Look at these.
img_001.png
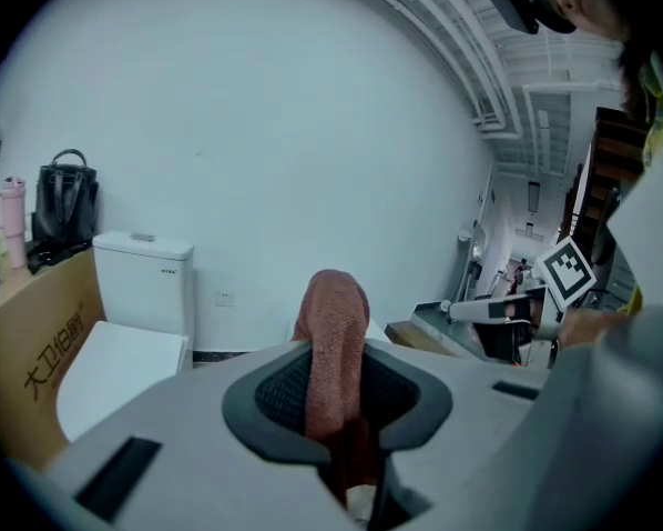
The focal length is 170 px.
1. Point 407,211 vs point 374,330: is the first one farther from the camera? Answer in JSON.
{"answer": true}
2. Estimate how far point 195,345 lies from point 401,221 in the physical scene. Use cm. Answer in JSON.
{"answer_cm": 145.9}
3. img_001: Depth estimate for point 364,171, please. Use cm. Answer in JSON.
{"answer_cm": 81.9}
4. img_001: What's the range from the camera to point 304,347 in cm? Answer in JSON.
{"answer_cm": 9.2}
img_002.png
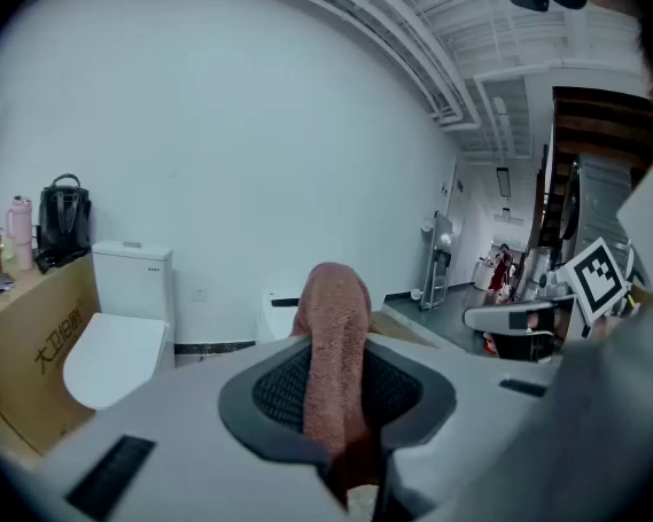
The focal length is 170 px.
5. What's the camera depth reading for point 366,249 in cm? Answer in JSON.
{"answer_cm": 144.6}
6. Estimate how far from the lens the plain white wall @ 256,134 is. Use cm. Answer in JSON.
{"answer_cm": 76.2}
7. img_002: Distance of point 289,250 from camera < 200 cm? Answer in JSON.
{"answer": true}
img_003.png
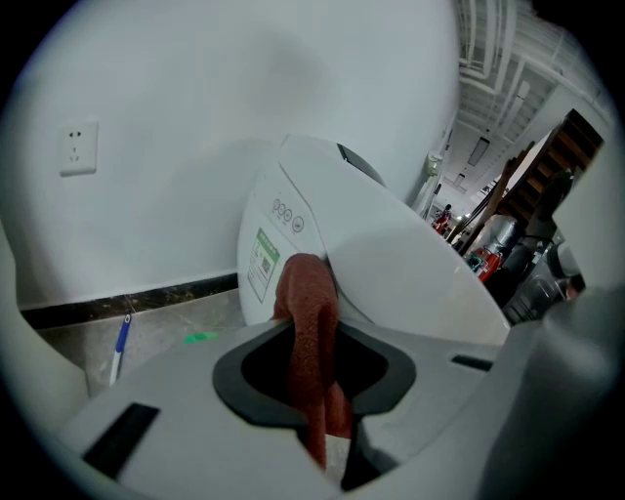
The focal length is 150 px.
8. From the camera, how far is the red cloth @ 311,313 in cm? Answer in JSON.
{"answer_cm": 9.1}
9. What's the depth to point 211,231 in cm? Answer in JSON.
{"answer_cm": 32.8}
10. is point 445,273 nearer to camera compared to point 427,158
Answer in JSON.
{"answer": true}
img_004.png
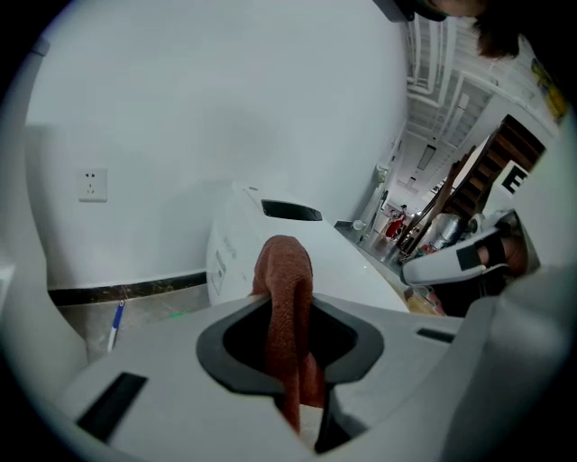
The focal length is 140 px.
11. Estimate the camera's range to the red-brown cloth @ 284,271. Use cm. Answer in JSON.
{"answer_cm": 10.0}
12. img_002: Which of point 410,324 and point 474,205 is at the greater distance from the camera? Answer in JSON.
{"answer": "point 474,205"}
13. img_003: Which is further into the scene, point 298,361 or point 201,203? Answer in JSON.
{"answer": "point 201,203"}
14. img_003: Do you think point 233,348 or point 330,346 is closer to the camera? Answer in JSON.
{"answer": "point 233,348"}
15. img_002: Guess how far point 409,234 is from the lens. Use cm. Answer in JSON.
{"answer_cm": 172.9}
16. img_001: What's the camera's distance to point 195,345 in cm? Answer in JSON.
{"answer_cm": 70.7}
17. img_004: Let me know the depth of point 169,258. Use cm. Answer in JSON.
{"answer_cm": 38.5}
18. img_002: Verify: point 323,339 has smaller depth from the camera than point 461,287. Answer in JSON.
{"answer": true}
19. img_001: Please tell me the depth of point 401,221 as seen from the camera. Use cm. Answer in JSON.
{"answer_cm": 108.2}
